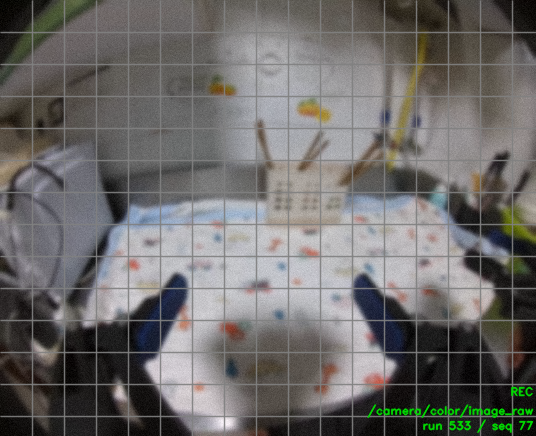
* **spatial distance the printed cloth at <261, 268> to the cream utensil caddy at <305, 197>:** 186 mm
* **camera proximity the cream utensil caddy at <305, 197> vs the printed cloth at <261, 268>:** The printed cloth
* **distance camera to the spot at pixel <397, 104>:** 511 mm
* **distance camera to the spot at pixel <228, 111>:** 461 mm
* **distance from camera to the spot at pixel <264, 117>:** 487 mm
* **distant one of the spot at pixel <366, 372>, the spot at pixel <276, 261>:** The spot at pixel <276, 261>
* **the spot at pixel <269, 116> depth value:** 488 mm
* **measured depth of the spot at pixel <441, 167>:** 554 mm
